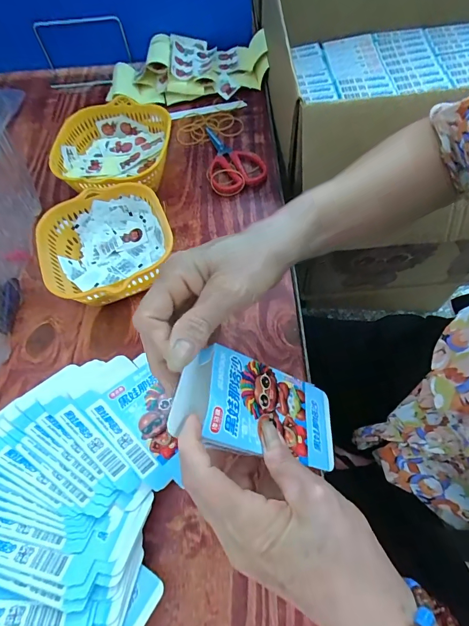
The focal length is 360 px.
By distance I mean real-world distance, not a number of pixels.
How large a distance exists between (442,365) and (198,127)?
48.2 centimetres

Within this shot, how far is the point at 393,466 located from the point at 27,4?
2.540 feet

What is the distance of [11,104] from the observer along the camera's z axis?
40.2cm

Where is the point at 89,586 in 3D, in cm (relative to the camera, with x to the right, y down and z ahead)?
(-10.3, 19.4, 25.6)

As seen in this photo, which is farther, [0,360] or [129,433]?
[0,360]

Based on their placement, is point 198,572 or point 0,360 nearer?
point 198,572

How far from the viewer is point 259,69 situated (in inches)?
22.90

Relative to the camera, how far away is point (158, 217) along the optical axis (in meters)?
0.413

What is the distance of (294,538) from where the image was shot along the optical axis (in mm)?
182

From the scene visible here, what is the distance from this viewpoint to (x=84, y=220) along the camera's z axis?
428mm

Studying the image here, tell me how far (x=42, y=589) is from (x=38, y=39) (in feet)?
2.633

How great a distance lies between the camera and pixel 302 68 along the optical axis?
61.2cm

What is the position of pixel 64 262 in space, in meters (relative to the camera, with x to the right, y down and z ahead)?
(-0.194, -0.058, 0.412)

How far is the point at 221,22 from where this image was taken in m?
0.712

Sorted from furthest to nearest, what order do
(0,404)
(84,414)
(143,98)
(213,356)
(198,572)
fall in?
(143,98), (0,404), (84,414), (198,572), (213,356)

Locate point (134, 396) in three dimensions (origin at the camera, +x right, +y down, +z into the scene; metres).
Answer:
(-0.096, 0.080, 0.345)

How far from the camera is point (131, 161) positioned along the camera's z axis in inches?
18.81

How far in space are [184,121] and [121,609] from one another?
23.62 inches

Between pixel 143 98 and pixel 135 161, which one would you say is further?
pixel 143 98

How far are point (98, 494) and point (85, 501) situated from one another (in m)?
0.010

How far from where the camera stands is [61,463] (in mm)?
305

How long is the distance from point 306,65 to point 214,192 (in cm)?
33.4

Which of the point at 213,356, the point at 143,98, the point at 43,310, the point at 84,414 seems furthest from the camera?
the point at 143,98
